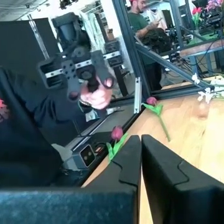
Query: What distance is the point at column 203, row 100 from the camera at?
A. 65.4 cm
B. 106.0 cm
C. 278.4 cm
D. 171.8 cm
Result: A
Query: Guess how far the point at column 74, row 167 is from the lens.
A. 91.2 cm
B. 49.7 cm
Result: B
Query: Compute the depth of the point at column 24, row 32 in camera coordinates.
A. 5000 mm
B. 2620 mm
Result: B
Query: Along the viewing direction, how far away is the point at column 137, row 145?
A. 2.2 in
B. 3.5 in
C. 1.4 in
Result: B
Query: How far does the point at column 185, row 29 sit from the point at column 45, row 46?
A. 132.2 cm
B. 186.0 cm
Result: B
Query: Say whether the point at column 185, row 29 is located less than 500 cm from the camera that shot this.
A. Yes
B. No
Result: A
